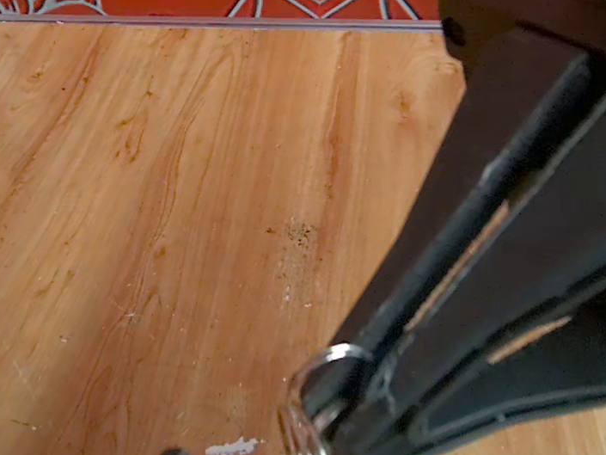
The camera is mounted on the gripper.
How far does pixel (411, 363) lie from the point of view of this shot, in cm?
About 10.3 cm

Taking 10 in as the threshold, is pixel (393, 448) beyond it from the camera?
Nope

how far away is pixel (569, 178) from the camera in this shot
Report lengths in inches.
About 3.8 in

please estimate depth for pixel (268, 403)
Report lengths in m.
About 0.344 m

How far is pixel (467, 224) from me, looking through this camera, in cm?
About 10.7 cm

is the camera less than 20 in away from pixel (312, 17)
Nope

